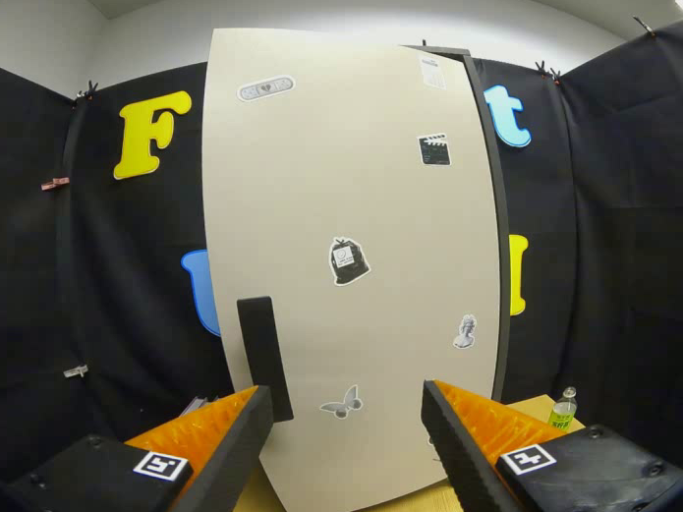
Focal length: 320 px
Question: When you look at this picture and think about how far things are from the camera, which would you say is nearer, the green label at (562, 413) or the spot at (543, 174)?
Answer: green label at (562, 413)

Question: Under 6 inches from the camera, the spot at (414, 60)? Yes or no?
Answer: No.

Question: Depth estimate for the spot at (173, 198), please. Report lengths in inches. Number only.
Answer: 31.6

